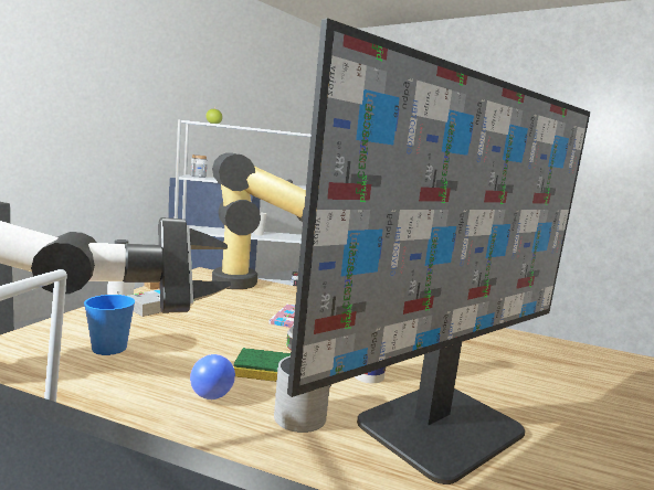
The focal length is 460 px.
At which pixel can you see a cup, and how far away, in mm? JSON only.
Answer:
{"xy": [109, 322], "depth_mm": 789}

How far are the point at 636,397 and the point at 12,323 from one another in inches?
96.98

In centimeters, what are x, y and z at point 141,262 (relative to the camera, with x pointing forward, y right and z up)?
(67.5, -27.2, -2.5)

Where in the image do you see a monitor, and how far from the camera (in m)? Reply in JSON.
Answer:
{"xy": [425, 234], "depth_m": 0.554}

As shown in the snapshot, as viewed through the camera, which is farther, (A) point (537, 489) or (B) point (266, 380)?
(B) point (266, 380)

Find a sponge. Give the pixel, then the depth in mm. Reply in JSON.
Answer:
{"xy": [259, 364], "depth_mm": 777}

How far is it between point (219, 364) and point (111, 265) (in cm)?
21.2

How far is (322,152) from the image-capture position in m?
0.427

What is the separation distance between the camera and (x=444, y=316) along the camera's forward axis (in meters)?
0.620

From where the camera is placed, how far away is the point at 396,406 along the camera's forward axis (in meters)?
0.716

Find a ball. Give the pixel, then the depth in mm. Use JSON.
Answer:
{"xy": [212, 376], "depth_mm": 673}

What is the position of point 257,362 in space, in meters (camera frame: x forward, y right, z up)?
(0.784, -0.118, -0.201)

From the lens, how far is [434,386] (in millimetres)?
661

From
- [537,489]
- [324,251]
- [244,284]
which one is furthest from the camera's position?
[244,284]

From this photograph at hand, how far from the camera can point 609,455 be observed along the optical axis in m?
0.662

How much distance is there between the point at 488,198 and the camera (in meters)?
0.627

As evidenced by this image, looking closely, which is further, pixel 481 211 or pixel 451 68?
pixel 481 211

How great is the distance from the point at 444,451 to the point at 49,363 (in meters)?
0.500

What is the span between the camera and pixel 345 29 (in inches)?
16.27

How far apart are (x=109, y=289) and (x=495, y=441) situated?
860mm

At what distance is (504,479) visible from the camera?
587 mm
